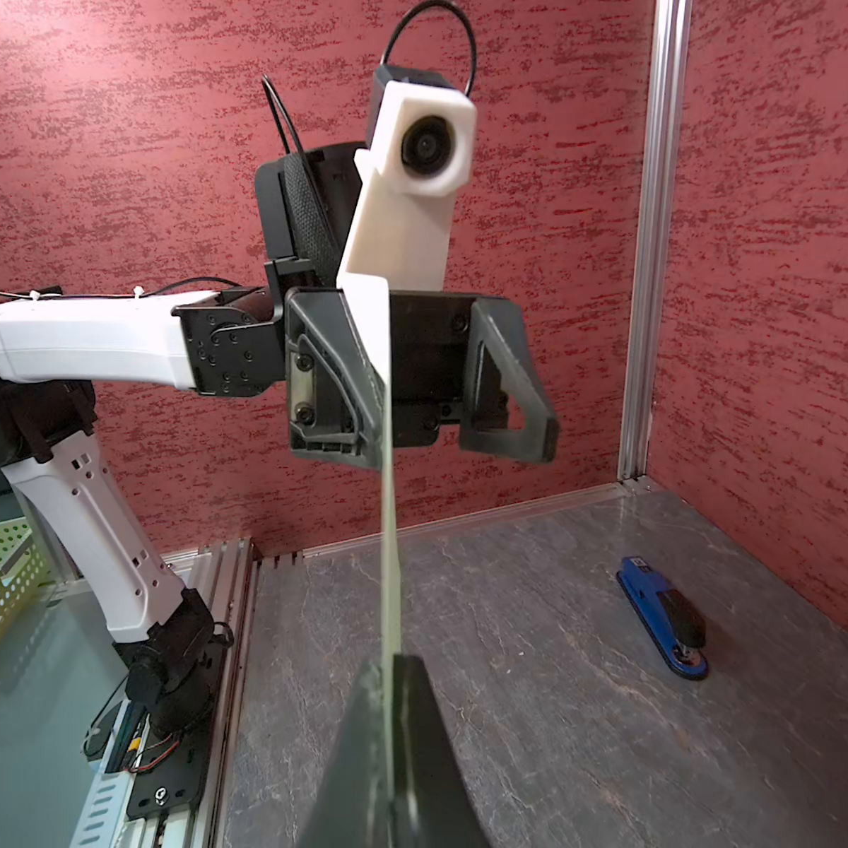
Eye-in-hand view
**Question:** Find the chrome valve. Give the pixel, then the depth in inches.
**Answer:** I can't find the chrome valve in this picture.

**Question:** Width of the blue stapler seen at x=666, y=616 please. Give it in inches.
**Answer:** About 2.4 in, judging by the image.

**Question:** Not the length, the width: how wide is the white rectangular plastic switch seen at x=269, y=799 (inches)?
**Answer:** This photo doesn't show any white rectangular plastic switch.

